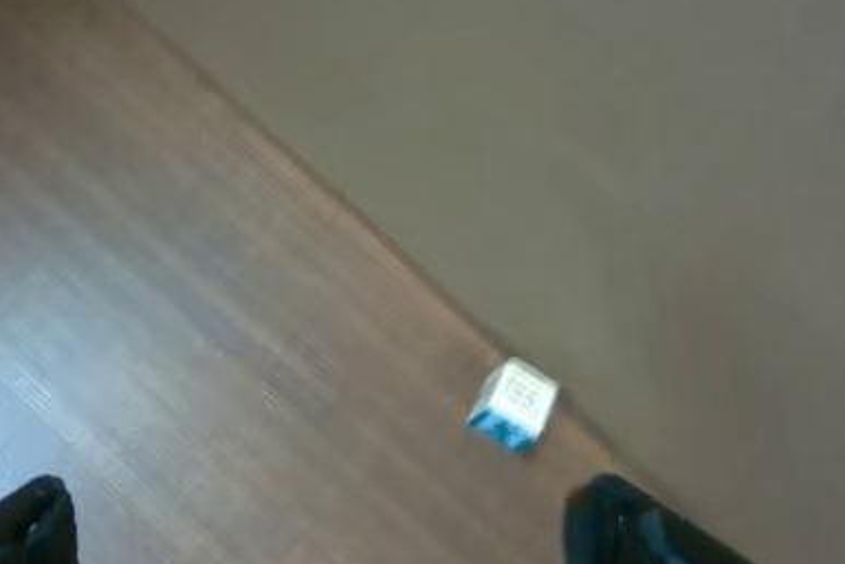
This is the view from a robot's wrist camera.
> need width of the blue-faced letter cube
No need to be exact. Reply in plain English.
The real width of the blue-faced letter cube is roughly 4 cm.
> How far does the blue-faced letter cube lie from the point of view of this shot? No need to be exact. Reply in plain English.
Along the camera's viewing axis, the blue-faced letter cube is 37 cm out.
